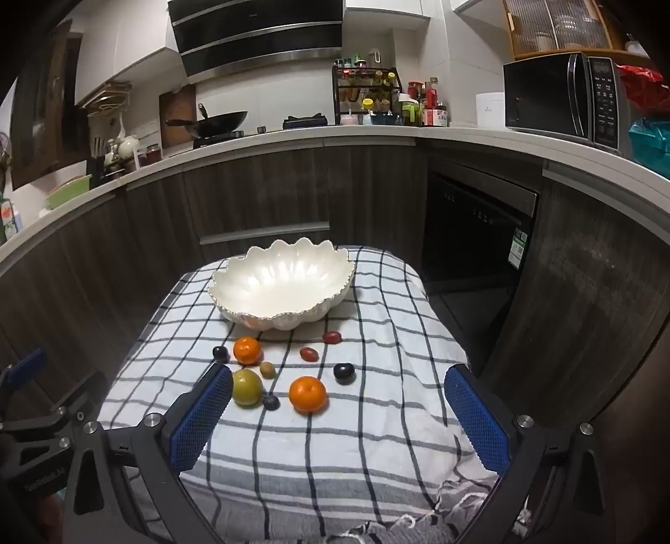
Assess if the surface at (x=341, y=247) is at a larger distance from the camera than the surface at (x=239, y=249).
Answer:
No
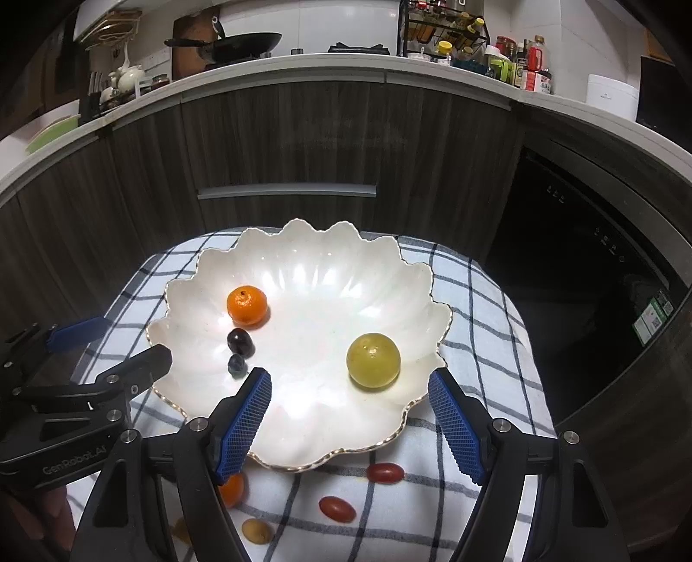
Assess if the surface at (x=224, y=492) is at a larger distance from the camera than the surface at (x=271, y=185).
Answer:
No
